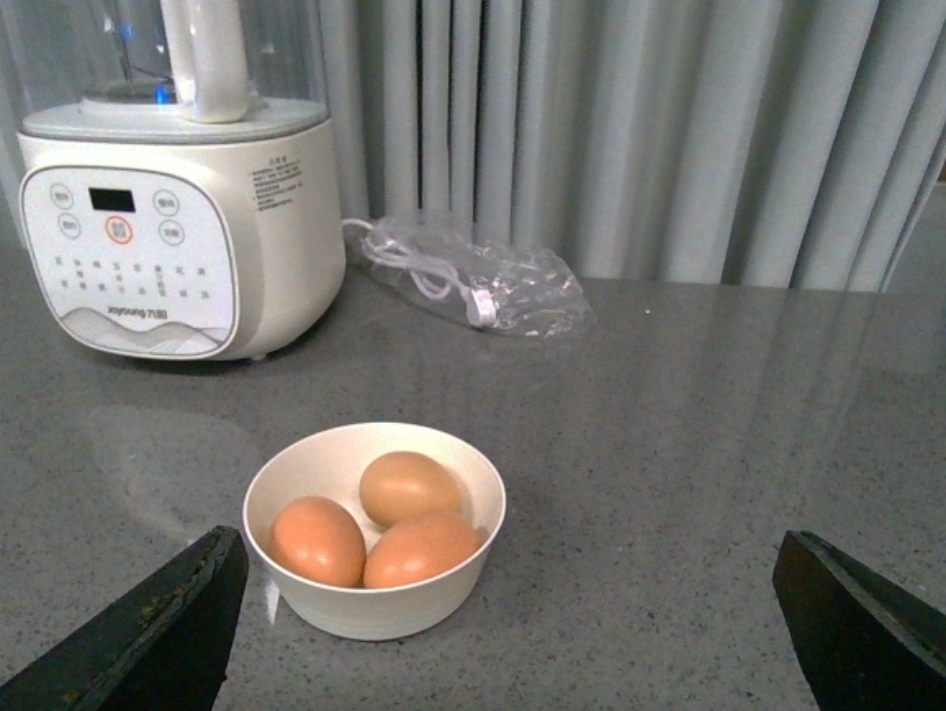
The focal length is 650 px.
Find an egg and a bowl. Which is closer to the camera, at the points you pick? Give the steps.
Egg: pixel (316, 541), depth ≈ 28.3 cm
Bowl: pixel (326, 462), depth ≈ 34.4 cm
Depths: 28.3 < 34.4
Answer: egg
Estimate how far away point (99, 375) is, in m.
0.494
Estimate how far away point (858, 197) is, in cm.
63.9
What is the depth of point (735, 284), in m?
0.723
